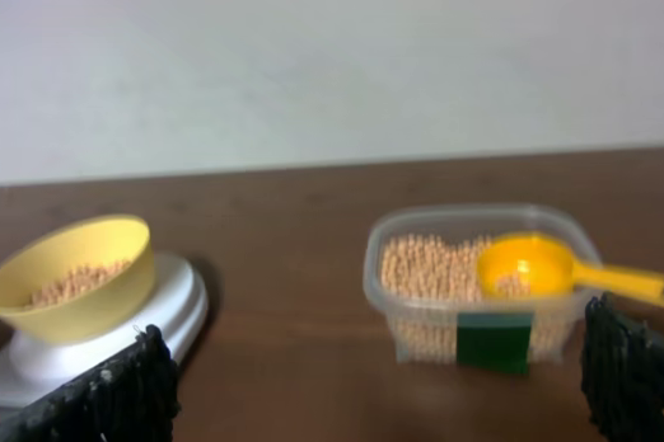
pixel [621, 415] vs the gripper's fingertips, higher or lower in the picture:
lower
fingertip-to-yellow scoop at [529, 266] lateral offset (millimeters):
right by 118
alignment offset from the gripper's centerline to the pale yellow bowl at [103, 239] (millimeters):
left by 239; down by 107
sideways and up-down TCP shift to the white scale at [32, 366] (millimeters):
left by 238; down by 151
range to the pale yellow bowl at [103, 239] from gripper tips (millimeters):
366
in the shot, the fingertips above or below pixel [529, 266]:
below
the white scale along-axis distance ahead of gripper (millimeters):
146
